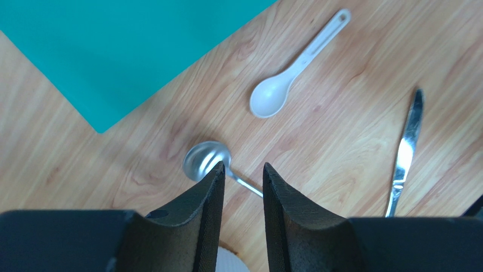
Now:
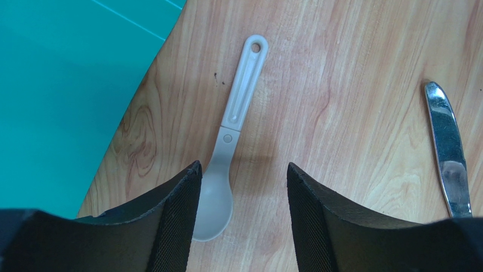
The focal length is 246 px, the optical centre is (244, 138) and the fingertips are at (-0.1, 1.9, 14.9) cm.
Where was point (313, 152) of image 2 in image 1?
[340, 97]
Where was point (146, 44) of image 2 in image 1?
out of view
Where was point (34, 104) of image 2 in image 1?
out of view
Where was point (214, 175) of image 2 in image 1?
[283, 79]
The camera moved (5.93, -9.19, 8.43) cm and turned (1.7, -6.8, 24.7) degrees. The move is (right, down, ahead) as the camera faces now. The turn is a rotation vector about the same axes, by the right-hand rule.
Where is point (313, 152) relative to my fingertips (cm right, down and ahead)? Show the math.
Match in image 1: (340, 97)
Lens distortion: small
Without the rotation = (340, 97) rotated by (-1.7, 6.8, -24.7) degrees = (348, 58)
Shift in y = 58 - 152 = -94 px
Pixels from centre = 58 - 138 = -80 px
Depth = (focal length * move down - pixels from centre * move ahead) / shift = (246 * (-9.19) - (-80) * 8.43) / (-94) = (-2260.74 - (-674.4)) / (-94) = -1586.34 / (-94) = 16.9 cm
Right of the camera = (x - centre x) * depth / focal length = (313 - 244) * 16.9 / 246 = 4.7 cm
Down from the camera = (y - centre y) * depth / focal length = (152 - 138) * 16.9 / 246 = 1.0 cm
Offset = (right, down, depth) - fingertips = (4.7, 1.0, 16.9) - (-0.1, 1.9, 14.9) = (4.8, -0.9, 2.0) cm
Would the fingertips close on that exact spot? no
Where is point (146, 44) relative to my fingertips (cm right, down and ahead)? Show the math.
Match in image 1: out of view, so can't triangulate
Depth by eye ~ 13.9 cm
Right of the camera = (x - centre x) * depth / focal length = (146 - 244) * 13.9 / 246 = -5.5 cm
Down from the camera = (y - centre y) * depth / focal length = (44 - 138) * 13.9 / 246 = -5.3 cm
Offset = (right, down, depth) - fingertips = (-5.5, -5.3, 13.9) - (-0.1, 1.9, 14.9) = (-5.4, -7.2, -1.0) cm
Would the fingertips close on that exact spot? no
